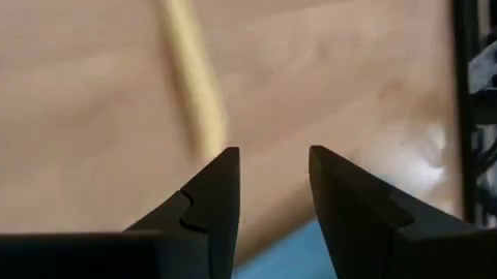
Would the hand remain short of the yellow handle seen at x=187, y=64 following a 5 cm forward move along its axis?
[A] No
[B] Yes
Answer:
B
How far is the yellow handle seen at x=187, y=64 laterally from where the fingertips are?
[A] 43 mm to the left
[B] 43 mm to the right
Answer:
A
